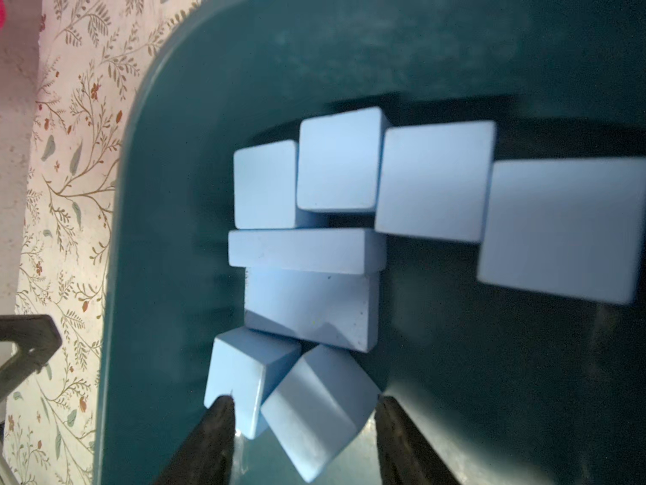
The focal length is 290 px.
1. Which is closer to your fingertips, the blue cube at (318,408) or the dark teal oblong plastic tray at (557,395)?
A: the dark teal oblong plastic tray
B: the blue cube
B
